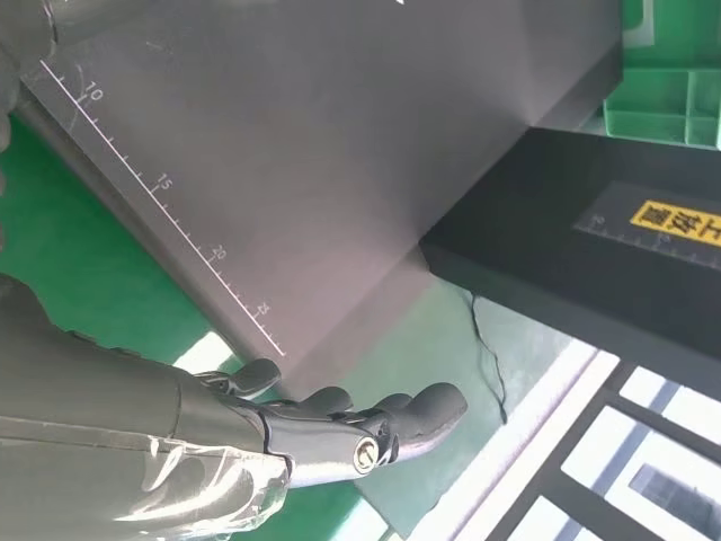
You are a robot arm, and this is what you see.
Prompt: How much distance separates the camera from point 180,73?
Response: It's roughly 18.3 centimetres from the lens.

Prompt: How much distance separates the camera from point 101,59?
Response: It's roughly 16.5 centimetres from the lens.

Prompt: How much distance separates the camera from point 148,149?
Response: It's roughly 18.4 centimetres from the lens.

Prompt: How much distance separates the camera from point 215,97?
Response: It's roughly 19.4 centimetres from the lens.

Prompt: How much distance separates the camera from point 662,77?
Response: It's roughly 37.5 centimetres from the lens.

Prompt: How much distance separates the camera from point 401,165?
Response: It's roughly 27.1 centimetres from the lens.

